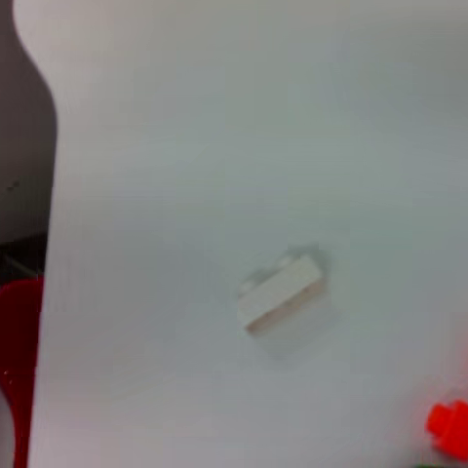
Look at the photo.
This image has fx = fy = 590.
- the white block located at (297, 282) depth value (cm): 20.5
- physical length of the white block located at (297, 282) (cm): 3.3
- the white block located at (297, 282) width across (cm): 1.4
